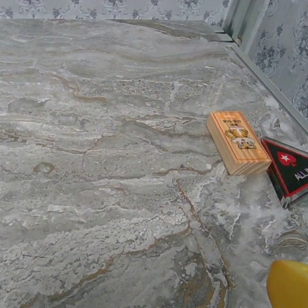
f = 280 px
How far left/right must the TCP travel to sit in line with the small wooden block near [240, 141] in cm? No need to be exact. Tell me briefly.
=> 9cm right.
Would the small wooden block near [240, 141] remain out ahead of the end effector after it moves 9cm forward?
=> Yes
